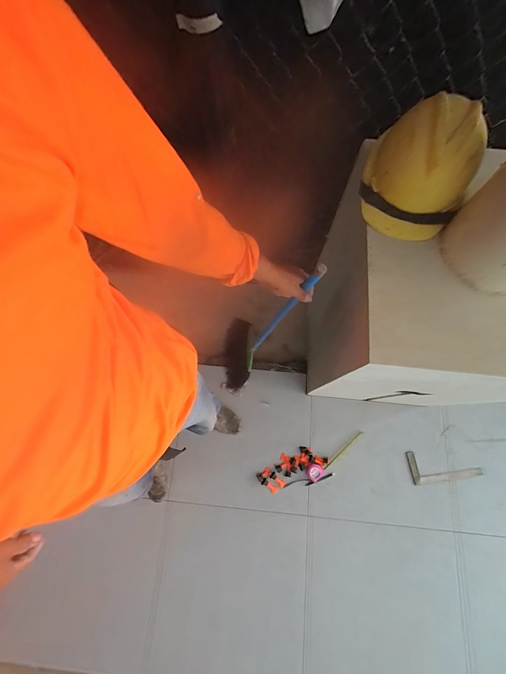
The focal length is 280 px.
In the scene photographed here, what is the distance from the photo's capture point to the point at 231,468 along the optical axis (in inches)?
49.00

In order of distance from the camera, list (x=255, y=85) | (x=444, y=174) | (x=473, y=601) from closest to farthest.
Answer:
(x=444, y=174) < (x=255, y=85) < (x=473, y=601)

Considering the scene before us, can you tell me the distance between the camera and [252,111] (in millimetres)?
802

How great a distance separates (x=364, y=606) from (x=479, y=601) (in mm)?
439

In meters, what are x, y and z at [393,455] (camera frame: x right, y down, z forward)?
(0.646, 0.545, 1.288)

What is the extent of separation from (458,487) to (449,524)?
159mm

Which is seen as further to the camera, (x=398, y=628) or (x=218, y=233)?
(x=398, y=628)

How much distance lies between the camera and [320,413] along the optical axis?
1.32 meters

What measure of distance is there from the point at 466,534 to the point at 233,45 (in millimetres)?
1864

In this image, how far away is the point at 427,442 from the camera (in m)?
1.30

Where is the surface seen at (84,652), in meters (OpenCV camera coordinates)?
(-0.675, 1.265, 1.122)

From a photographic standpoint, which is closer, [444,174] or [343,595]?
[444,174]

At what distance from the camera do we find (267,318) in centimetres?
154.7

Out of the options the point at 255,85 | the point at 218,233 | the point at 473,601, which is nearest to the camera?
the point at 218,233

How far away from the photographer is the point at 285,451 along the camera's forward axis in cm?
126.8

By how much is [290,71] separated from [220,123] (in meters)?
0.23

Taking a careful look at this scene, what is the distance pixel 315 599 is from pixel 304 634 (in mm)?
119

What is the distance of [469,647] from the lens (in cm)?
105.4

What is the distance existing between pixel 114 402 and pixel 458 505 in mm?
1542

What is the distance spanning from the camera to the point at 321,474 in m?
1.23

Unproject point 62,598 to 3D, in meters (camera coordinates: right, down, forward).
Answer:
(-0.830, 1.139, 1.222)

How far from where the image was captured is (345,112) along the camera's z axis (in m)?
0.76

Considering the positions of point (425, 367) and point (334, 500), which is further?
point (334, 500)
